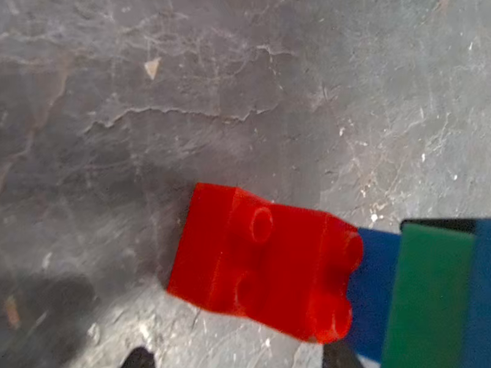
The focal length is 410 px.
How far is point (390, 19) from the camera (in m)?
0.218
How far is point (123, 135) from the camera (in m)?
0.111
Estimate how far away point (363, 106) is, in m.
0.198
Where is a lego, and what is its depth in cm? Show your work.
Pixel: (265, 266)
Edges: (180, 239), (347, 286)
Size in the image = sqrt((347 - 180)**2 + (286 - 239)**2) = 173 px
Physical size ~ 5.0 cm
Distance = focal length * physical size / size in the image = 410 * 5.0 / 173 = 11.8 cm
